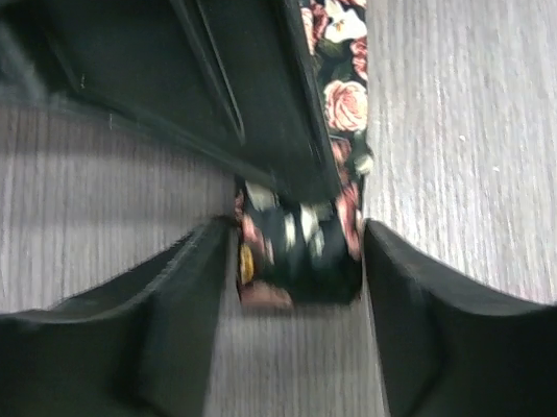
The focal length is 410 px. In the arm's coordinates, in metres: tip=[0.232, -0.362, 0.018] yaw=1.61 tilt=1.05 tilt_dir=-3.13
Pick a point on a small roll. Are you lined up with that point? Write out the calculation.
Small roll: pixel (298, 249)
Where the gripper would land if lowered straight down: (295, 228)
Offset right in the image ≈ 0.001 m
Offset up in the image ≈ -0.007 m
Image right, in the arm's axes = (cos(yaw), sin(yaw)) = (cos(1.61), sin(1.61)) = (-0.039, 0.999)
Image up, in the arm's axes = (-sin(yaw), cos(yaw)) = (-0.999, -0.039)
Move = offset right * image right + offset up * image up = 0.001 * (-0.039, 0.999) + (-0.007) * (-0.999, -0.039) = (0.007, 0.001) m
New position = tip + move = (0.232, -0.362) + (0.007, 0.001) = (0.239, -0.361) m
Distance to move = sqrt(0.007^2 + 0.001^2) = 0.007 m
Lined up (within 0.02 m)? 0.007 < 0.02, so yes
